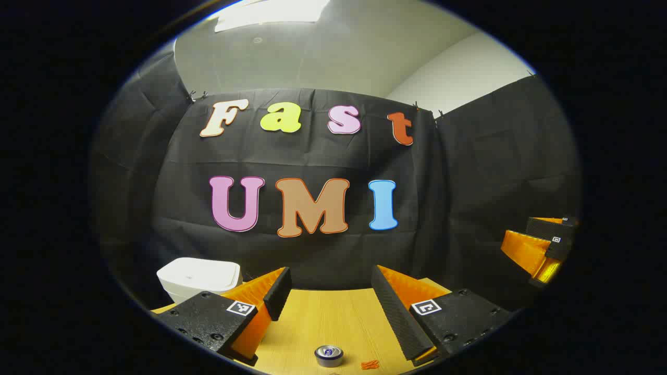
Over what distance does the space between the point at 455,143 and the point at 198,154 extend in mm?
1439

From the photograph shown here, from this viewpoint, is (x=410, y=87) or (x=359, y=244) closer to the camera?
(x=359, y=244)

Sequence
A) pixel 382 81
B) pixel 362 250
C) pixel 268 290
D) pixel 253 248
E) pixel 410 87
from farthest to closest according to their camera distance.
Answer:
pixel 382 81 > pixel 410 87 > pixel 362 250 > pixel 253 248 > pixel 268 290

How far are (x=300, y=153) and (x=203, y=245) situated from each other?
752mm

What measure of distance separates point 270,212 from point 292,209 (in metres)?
0.106

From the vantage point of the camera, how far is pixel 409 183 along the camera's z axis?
2.553 ft

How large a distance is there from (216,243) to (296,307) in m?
0.513

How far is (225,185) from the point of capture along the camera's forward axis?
0.680 meters

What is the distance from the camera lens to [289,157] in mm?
761

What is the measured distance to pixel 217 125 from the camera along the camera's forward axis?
2.332 feet

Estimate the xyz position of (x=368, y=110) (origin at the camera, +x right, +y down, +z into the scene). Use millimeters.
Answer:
(209, -527, 861)

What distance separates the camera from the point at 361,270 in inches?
29.25

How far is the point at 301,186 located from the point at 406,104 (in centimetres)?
90.6

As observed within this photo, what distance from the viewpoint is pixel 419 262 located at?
689 millimetres

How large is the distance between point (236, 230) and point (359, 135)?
0.826 metres

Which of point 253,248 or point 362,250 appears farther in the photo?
point 362,250

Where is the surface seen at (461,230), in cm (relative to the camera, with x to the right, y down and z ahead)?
(65.2, 24.1, 62.5)

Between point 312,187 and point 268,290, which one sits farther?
point 312,187

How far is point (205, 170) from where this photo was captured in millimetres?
666

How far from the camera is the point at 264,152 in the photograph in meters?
0.742

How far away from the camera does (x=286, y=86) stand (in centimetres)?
179.5

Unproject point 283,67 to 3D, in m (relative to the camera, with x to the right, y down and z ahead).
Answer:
(-0.610, -1.701, 1.434)

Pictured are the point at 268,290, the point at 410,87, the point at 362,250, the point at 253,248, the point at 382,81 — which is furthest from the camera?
the point at 382,81
